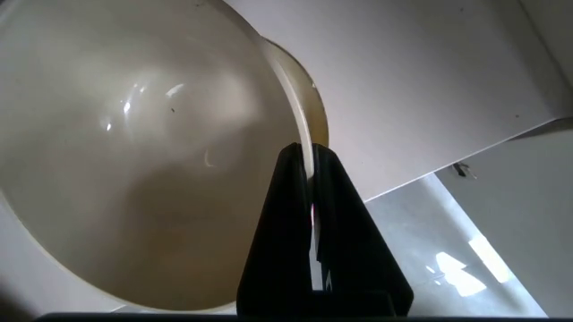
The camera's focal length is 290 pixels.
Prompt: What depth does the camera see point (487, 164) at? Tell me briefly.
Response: Depth: 32.3 cm.

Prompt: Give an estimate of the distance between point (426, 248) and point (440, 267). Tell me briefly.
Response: Around 4.6 cm, point to point.

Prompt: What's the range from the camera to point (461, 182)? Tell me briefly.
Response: Looks like 41.1 cm.

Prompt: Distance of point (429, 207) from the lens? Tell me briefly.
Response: 58.6 cm.

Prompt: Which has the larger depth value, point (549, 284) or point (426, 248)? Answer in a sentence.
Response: Point (426, 248) is further away.

